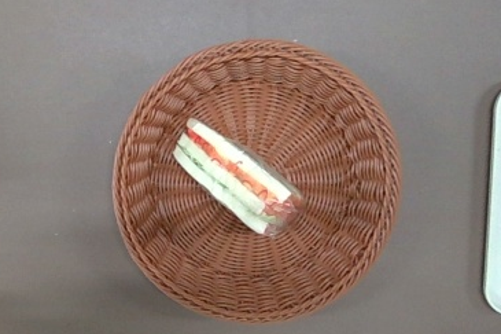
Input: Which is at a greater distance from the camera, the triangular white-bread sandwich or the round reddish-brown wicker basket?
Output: the round reddish-brown wicker basket
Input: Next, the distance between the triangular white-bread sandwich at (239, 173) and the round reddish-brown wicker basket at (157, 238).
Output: around 13.9 centimeters
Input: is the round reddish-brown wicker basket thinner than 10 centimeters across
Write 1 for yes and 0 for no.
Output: 0
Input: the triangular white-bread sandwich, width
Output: around 5.4 centimeters
